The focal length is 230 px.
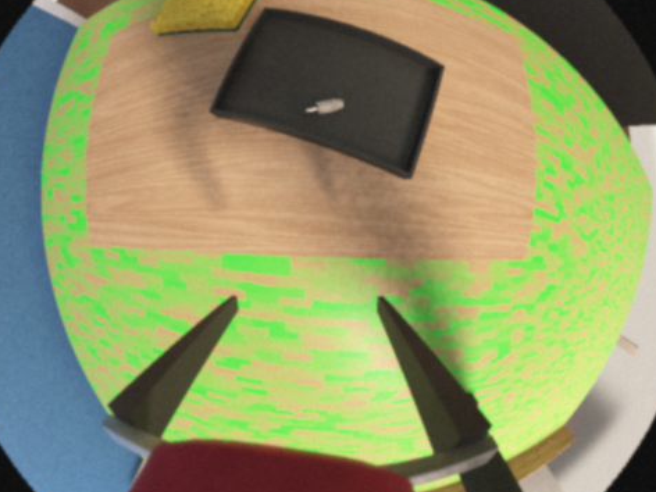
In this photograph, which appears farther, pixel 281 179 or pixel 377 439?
pixel 377 439

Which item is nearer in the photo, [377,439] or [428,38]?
[428,38]

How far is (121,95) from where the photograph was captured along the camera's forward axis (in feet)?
0.509

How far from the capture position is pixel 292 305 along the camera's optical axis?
221 mm

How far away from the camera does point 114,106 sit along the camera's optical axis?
15.7 centimetres

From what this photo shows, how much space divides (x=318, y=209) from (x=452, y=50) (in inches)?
9.21

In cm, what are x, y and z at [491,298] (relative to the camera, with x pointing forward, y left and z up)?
(23.4, -20.1, -6.3)

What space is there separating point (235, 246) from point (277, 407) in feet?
0.737

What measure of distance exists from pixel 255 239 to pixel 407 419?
13.43 inches

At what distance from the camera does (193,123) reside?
0.175 metres

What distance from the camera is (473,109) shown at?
0.600 ft

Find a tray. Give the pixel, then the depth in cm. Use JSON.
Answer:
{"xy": [328, 68], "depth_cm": 16.8}

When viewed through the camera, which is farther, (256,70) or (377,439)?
(377,439)

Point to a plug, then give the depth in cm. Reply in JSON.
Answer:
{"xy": [325, 106], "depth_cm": 16.8}

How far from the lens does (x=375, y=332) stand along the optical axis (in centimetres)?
23.3

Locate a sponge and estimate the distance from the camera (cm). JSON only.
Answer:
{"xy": [211, 14], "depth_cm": 12.6}

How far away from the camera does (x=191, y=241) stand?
201mm

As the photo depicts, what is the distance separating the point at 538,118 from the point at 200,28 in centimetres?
41.2

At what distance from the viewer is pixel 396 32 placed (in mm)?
161

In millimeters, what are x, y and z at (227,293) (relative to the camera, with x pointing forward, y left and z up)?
(216, 101, -48)
